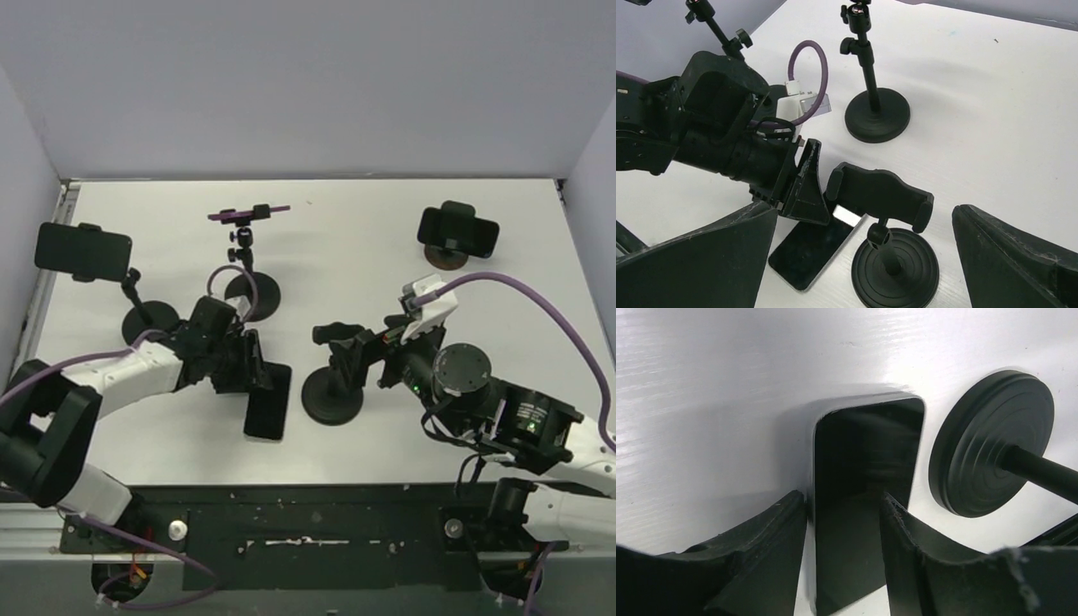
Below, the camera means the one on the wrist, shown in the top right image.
1. do i go right to grab the empty clamp seen at 878,192?
yes
2. Relative to the gripper, how far over to the left or right is the phone seen at 813,248 in cm?
left 7.3
3. With 20cm more along my pointing direction, would I still be short of the phone seen at 813,248?
no
4. distance camera the empty clamp seen at 878,192
(in cm)
23.2
